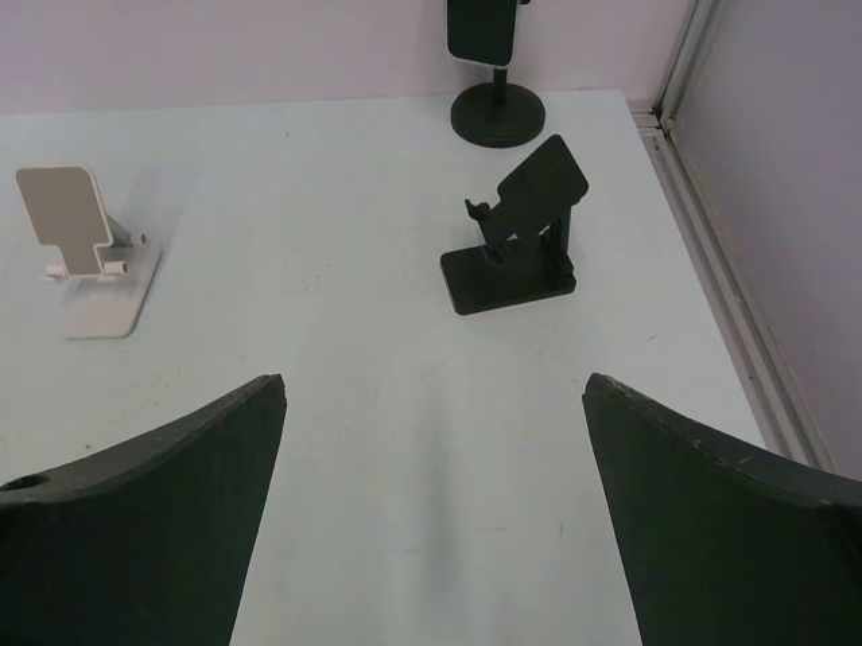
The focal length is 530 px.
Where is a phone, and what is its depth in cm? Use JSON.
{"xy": [480, 26], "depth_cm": 50.7}
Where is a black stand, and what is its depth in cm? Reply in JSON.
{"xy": [494, 115], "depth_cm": 61.1}
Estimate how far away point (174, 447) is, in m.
0.092
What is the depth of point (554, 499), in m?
0.375
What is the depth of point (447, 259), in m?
0.497
